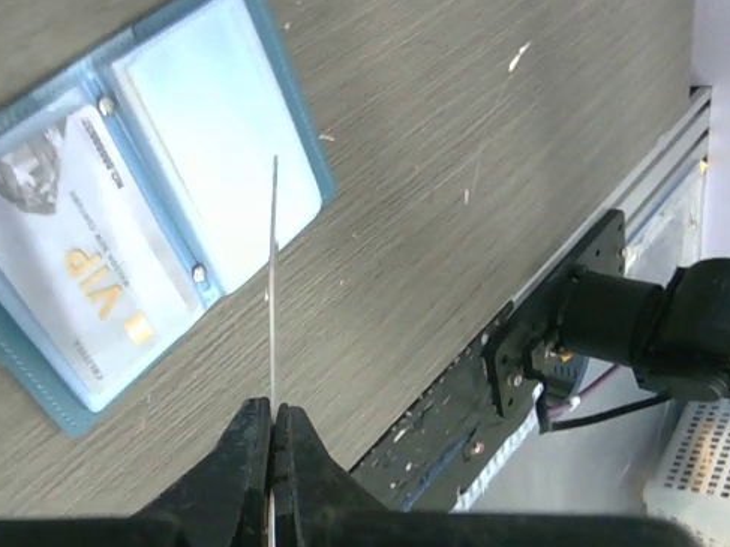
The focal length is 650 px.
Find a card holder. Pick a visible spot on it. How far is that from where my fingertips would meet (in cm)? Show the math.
Where the fingertips would meet: at (266, 414), depth ≈ 14.9 cm
Card holder: at (80, 219), depth ≈ 21.7 cm
Ahead = object depth - fingertip depth = 21.7 - 14.9 = 6.8 cm
Right of the fingertips ≈ -6.4 cm
Down from the fingertips ≈ -5.7 cm
Straight-line distance = √(ahead² + right² + down²) = √(6.8² + (-6.4)² + (-5.7)²) = 10.9 cm
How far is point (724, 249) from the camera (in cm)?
69.8
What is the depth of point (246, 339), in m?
0.292
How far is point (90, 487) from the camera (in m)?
0.254
